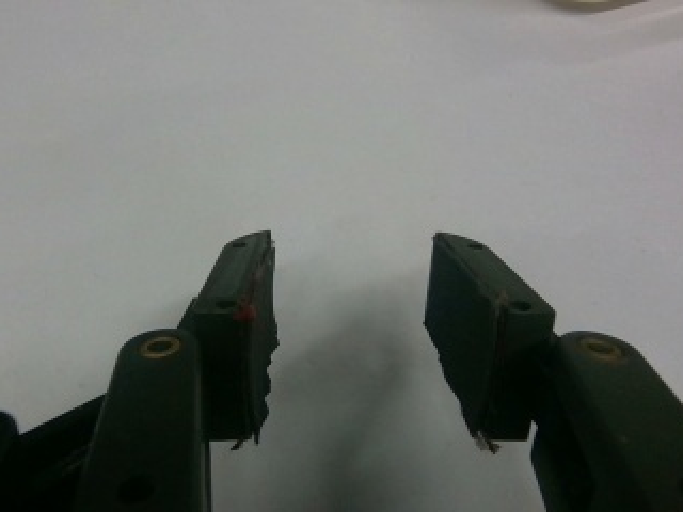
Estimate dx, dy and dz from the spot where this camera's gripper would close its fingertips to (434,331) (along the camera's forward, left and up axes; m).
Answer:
(-0.012, -0.018, -0.014)

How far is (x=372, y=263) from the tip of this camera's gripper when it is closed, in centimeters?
3.0

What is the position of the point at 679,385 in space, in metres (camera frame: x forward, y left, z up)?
(0.126, -0.088, -0.034)

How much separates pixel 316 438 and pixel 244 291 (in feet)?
0.17

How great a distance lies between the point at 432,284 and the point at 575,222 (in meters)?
0.08

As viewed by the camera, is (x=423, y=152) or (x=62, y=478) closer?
(x=62, y=478)

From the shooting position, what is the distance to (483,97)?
185mm

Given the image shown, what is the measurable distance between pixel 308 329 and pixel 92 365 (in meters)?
0.06

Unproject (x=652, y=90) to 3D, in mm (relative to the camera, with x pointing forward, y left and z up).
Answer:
(189, -121, 65)

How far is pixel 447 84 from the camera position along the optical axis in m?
0.19

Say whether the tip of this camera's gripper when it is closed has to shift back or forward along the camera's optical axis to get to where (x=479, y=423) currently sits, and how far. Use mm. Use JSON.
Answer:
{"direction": "back", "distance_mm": 32}

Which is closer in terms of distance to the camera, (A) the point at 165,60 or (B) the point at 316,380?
(B) the point at 316,380

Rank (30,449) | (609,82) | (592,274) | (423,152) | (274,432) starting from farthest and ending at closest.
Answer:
(609,82)
(423,152)
(592,274)
(274,432)
(30,449)

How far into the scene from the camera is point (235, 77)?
18.7 centimetres

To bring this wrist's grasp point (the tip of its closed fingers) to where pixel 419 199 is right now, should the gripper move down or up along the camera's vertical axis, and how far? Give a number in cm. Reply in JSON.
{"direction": "up", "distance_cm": 2.1}

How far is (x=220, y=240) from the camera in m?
0.14

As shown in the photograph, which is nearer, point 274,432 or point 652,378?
point 652,378

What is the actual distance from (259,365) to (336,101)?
128mm

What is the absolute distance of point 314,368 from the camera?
123 millimetres

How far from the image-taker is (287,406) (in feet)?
0.38

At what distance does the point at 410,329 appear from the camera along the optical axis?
0.427 feet

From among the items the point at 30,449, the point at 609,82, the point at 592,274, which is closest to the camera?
the point at 30,449

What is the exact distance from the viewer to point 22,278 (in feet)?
0.43

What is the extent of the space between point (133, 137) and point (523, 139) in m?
0.14

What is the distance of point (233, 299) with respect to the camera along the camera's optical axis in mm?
75

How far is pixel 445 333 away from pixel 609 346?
0.098 feet

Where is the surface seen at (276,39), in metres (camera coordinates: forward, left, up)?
(0.203, 0.029, 0.096)
